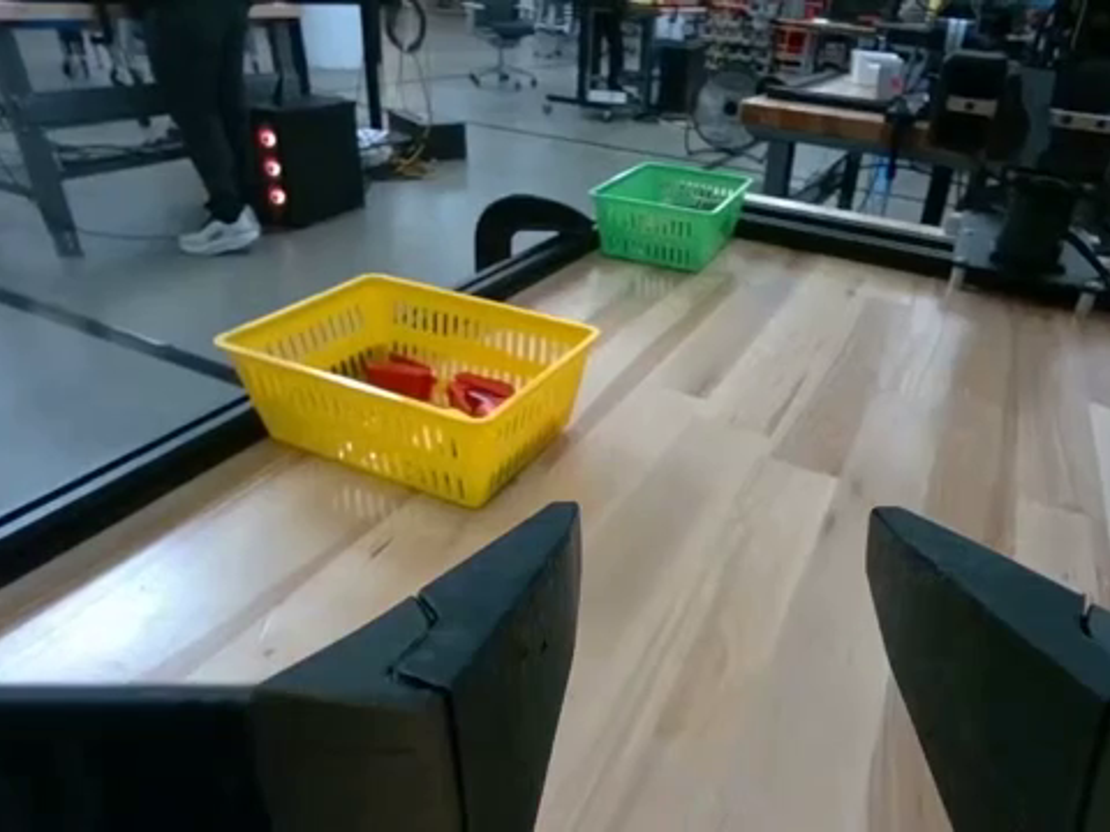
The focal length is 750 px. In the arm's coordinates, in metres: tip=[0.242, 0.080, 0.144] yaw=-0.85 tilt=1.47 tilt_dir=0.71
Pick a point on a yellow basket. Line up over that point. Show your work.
Yellow basket: pixel (505, 350)
Going straight down, the gripper lands: below the picture
Gap right in the picture ≈ -0.093 m
Gap up in the picture ≈ 0.305 m
Picture right, in the arm's axes = (cos(yaw), sin(yaw)) = (cos(-0.85), sin(-0.85)) = (0.660, -0.751)
Picture up, in the arm's axes = (-sin(yaw), cos(yaw)) = (0.751, 0.660)
Move = gap right × picture right + gap up × picture up = -0.093 × (0.660, -0.751) + 0.305 × (0.751, 0.660) = (0.168, 0.271) m
Target = tip + move = (0.242, 0.080) + (0.168, 0.271) = (0.410, 0.351) m
Distance to move = √(0.168² + 0.271²) = 0.319 m
Lined up already (within 0.02 m)? 0.319 ≥ 0.02, so no
